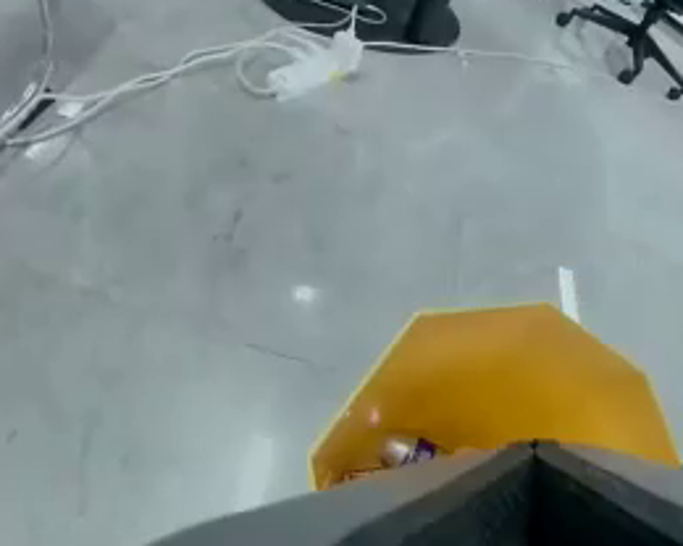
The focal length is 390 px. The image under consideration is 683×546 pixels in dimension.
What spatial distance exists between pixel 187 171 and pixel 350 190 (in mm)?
243

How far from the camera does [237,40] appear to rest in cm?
79.4

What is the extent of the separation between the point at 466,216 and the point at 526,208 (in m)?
0.143

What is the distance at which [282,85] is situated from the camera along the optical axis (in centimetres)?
70.8

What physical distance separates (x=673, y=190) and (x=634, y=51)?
0.778m

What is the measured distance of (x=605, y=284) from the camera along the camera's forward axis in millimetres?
621

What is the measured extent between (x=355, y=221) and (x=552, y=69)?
95.2cm

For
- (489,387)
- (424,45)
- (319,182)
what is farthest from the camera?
(424,45)

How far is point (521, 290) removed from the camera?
589 millimetres

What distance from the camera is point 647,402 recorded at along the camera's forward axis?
0.209 m

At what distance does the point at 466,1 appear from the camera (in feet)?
3.849

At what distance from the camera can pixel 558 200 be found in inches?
28.32

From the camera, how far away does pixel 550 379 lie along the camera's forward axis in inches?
11.00

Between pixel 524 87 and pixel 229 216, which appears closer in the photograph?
pixel 229 216

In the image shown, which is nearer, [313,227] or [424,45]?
[313,227]

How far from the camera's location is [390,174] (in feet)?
2.209

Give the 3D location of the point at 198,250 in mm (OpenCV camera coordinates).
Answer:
(-187, -28, 552)

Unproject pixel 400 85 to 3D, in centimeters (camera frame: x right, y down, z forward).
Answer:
(10.4, -40.3, 81.3)

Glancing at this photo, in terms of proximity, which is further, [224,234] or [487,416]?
[224,234]

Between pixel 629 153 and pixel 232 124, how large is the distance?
3.328 feet

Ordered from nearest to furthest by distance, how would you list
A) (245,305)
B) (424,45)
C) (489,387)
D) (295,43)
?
(489,387), (245,305), (295,43), (424,45)

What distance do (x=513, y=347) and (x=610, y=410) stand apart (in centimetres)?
9.3

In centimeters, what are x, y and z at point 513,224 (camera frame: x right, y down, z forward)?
(30.0, -8.8, 66.0)
